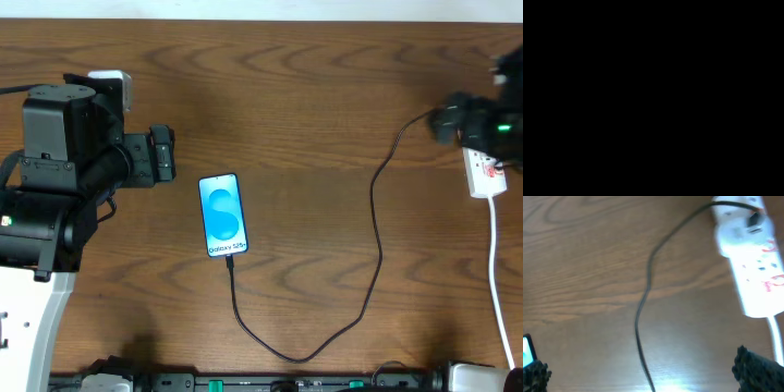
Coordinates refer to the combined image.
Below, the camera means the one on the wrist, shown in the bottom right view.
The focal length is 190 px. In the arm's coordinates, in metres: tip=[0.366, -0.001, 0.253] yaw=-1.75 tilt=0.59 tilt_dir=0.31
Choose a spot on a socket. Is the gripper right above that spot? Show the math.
Socket: pixel (753, 266)
Where the gripper would land: (675, 330)
Error right in the picture: about 0.121 m
Error up in the picture: about 0.103 m
Picture right, in the arm's axes = (cos(yaw), sin(yaw)) = (cos(-1.75), sin(-1.75)) = (-0.178, -0.984)
Picture up, in the arm's axes = (-sin(yaw), cos(yaw)) = (0.984, -0.178)
Move = error right * picture right + error up * picture up = 0.121 * (-0.178, -0.984) + 0.103 * (0.984, -0.178) = (0.080, -0.137) m
Goal = tip + move = (0.366, -0.001) + (0.080, -0.137) = (0.446, -0.138) m
Distance to move = sqrt(0.080^2 + (-0.137)^2) = 0.159 m
Lined up (within 0.02 m)? 0.159 >= 0.02, so no
